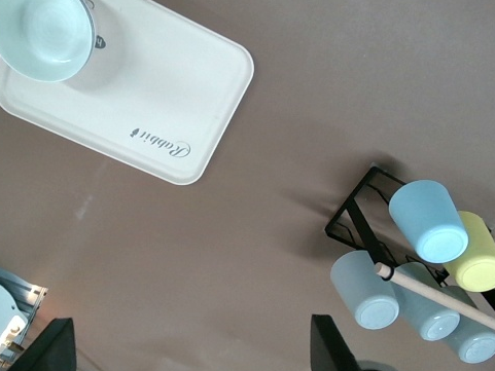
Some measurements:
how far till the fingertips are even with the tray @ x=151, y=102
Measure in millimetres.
Something like 392 mm.
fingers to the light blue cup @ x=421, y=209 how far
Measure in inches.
Close to 15.3 in.
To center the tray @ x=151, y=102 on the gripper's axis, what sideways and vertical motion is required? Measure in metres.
It's 0.084 m left and 0.125 m up.
